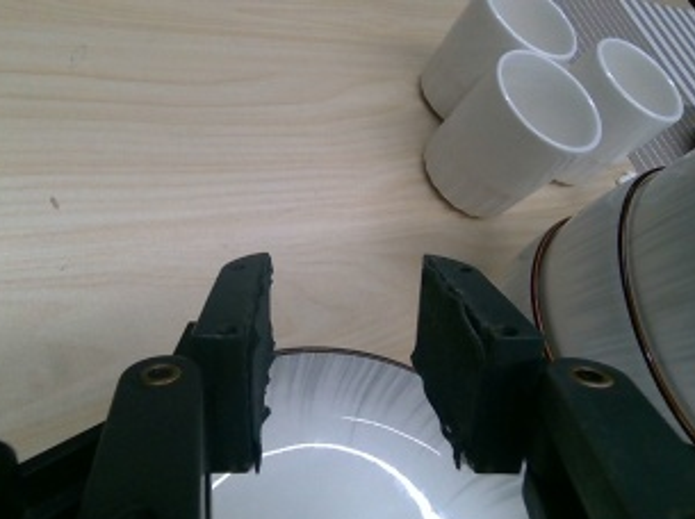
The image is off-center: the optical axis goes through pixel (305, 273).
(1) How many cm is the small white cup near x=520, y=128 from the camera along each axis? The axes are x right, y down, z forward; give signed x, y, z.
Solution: 9.7, -6.5, 22.2
